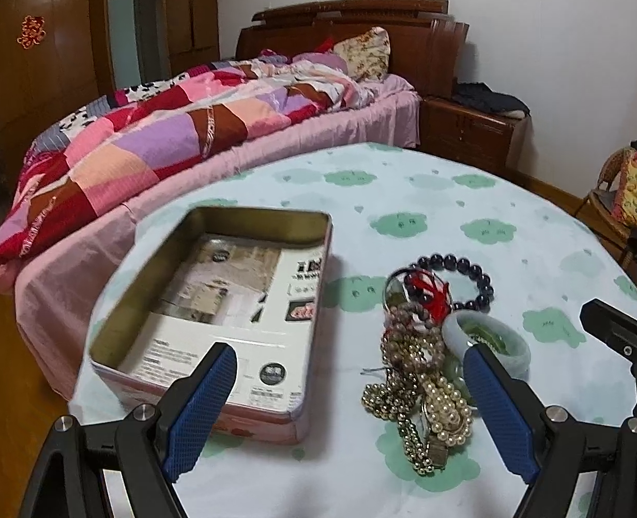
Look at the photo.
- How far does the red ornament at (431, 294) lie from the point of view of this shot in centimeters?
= 24.7
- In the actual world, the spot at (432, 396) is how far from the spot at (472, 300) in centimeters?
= 11.9
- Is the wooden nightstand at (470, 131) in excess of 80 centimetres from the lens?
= yes
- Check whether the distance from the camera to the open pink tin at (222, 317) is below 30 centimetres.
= yes
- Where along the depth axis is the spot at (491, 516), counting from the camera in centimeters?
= 11.7
